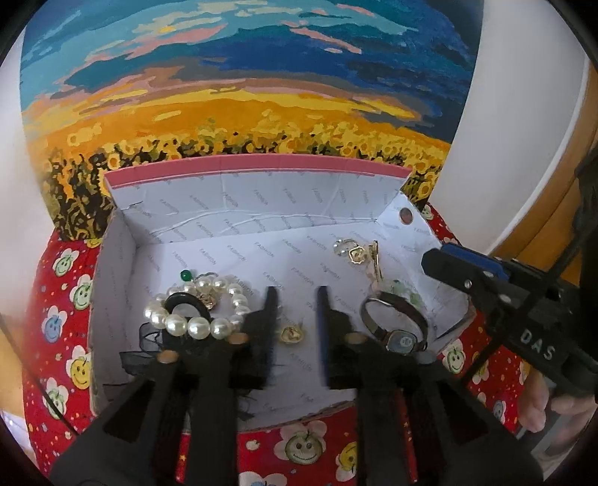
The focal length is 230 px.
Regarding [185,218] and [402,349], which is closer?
[402,349]

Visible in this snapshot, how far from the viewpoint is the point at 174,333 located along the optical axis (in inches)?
4.17

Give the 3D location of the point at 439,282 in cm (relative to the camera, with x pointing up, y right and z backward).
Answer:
(-4.3, 14.0, -18.8)

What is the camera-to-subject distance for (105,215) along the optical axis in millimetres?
172

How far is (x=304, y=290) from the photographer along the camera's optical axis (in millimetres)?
190

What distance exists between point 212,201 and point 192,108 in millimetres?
79

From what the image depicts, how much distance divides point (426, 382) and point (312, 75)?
0.667ft

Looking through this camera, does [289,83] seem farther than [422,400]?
Yes

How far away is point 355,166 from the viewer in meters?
0.185

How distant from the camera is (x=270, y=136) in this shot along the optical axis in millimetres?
179

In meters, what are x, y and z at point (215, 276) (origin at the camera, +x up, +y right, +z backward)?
(-0.032, -0.067, -0.183)

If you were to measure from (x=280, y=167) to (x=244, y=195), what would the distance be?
0.039 metres

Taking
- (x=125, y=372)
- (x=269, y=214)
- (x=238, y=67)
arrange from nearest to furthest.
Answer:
(x=125, y=372), (x=238, y=67), (x=269, y=214)

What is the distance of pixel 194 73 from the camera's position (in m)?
0.124

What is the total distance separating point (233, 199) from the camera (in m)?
0.187

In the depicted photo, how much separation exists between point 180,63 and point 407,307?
0.905 ft

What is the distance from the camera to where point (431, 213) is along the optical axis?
0.313 m

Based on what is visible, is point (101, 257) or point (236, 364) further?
point (101, 257)

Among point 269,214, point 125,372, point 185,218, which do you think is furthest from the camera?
point 269,214

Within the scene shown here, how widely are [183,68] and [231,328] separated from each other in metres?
0.181

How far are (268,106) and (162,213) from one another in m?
0.125

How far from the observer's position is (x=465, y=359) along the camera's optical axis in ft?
0.525

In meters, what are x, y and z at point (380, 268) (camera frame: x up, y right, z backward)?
(-0.030, 0.083, -0.212)
